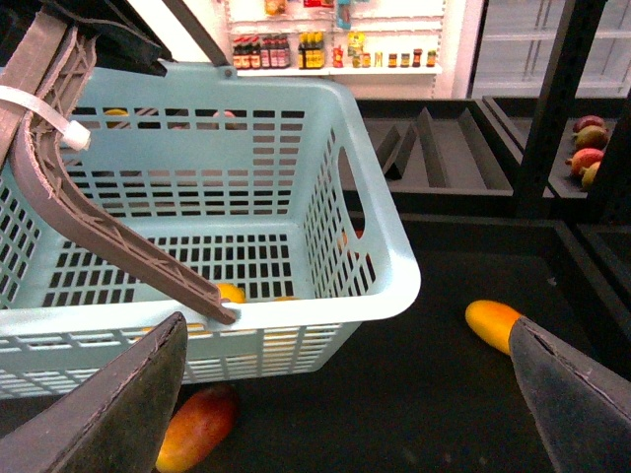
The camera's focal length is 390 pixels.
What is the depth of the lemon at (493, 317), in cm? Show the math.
Physical span ≈ 6.2 cm
Endpoints: (483, 339), (501, 304)
Span in pixels = √((501 − 483)² + (339 − 304)²) = 39 px
Depth = focal length × physical span / span in pixels = 390 × 6.2 / 39 = 62.0 cm
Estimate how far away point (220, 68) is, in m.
0.390
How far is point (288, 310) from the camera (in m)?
0.224
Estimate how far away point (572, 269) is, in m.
0.662
